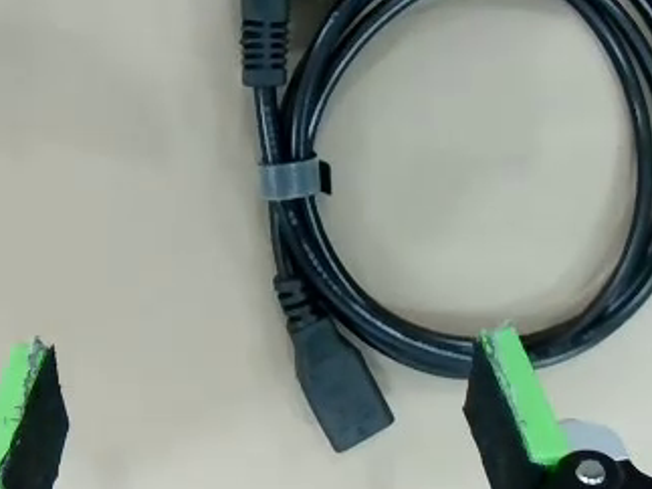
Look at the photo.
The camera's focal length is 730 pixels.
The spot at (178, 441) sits 24 cm from the camera.
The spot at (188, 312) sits 24 cm from the camera.
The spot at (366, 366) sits 24 cm from the camera.
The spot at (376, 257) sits 24 cm from the camera.
